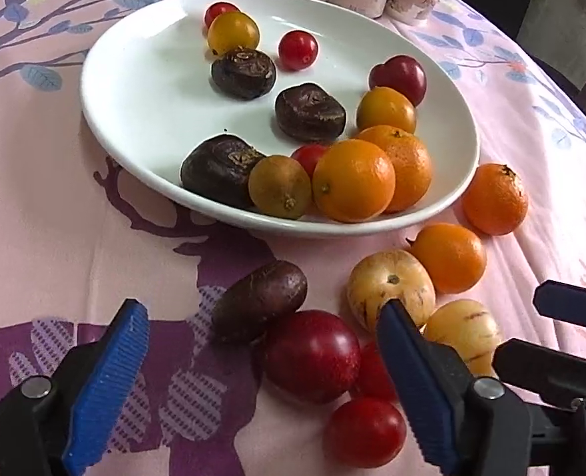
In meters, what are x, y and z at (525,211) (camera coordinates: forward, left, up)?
(0.226, -0.145, 0.014)

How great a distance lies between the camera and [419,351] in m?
0.094

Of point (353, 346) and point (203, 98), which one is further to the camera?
point (203, 98)

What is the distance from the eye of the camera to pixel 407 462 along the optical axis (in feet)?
0.505

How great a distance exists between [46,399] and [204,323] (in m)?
0.105

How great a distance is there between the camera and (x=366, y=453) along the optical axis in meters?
0.135

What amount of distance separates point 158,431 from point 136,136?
155 mm

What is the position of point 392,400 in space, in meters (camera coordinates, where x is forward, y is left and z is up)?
(0.154, -0.041, -0.066)

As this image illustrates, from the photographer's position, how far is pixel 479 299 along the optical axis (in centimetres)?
21.2

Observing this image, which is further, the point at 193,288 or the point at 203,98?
the point at 203,98

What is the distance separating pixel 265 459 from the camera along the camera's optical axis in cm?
14.6

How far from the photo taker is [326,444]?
0.503 ft

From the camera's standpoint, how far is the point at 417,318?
165mm

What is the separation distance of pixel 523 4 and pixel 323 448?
1622 millimetres

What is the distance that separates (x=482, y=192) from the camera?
22.5 cm

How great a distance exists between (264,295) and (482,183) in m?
0.156

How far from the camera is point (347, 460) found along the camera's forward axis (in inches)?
5.48

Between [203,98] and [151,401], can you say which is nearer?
[151,401]

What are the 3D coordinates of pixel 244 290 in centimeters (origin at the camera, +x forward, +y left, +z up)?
(14.8, 1.7, -1.9)

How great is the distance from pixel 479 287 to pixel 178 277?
6.42 inches

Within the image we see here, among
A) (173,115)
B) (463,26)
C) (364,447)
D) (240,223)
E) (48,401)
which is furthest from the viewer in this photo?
(463,26)

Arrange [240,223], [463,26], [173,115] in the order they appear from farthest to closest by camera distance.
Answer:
[463,26]
[173,115]
[240,223]

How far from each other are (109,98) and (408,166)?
0.557ft
